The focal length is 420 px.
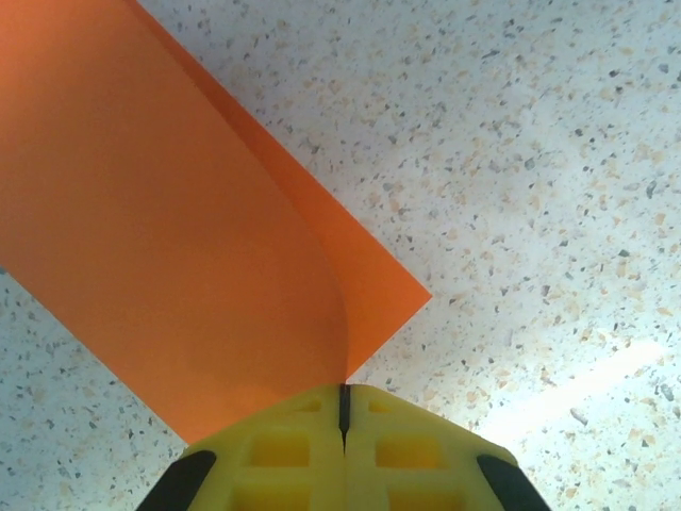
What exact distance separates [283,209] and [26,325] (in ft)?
0.358

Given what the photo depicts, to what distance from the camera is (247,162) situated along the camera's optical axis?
13.9 cm

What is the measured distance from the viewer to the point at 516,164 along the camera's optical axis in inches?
5.22

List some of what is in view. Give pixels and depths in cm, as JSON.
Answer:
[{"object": "worktop", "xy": [532, 160], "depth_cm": 13.2}]

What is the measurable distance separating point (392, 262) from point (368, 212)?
0.018m

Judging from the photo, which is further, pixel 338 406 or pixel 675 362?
pixel 675 362

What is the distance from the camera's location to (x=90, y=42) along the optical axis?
139 mm

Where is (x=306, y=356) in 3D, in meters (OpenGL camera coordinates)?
(-0.011, -0.034, -0.139)

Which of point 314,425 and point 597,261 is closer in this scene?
point 314,425

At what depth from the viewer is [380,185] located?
0.138 meters

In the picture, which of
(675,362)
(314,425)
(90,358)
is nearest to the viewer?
(314,425)

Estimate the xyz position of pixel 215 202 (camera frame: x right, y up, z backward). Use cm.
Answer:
(-4.2, 1.7, -13.9)

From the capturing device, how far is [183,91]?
139 mm

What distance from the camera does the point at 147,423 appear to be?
14.7cm

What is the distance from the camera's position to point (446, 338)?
0.440ft

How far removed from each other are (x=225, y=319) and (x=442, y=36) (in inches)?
4.69

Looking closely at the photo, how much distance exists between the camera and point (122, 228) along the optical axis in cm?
14.0

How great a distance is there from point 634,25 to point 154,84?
156 millimetres
